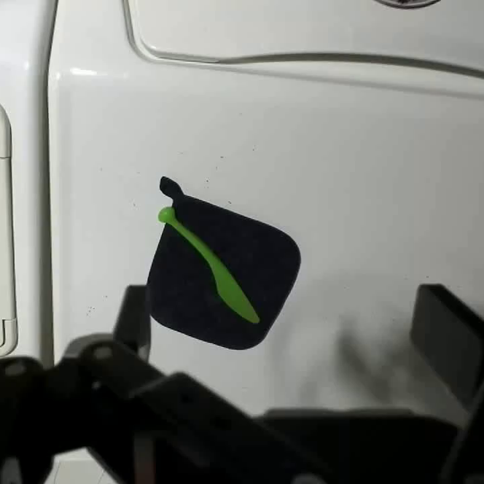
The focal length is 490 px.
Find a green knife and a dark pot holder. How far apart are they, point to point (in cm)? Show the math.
Green knife: at (229, 289), depth ≈ 57.4 cm
Dark pot holder: at (188, 303), depth ≈ 58.8 cm
Offset across the image ≈ 5.1 cm
Depth offset = 58.8 - 57.4 = 1.4 cm
Straight-line distance = sqrt(offset across the image^2 + depth offset^2) = sqrt(5.1^2 + 1.4^2) = 5.3 cm
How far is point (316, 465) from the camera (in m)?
0.074
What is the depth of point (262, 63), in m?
0.485
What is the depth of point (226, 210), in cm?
54.7
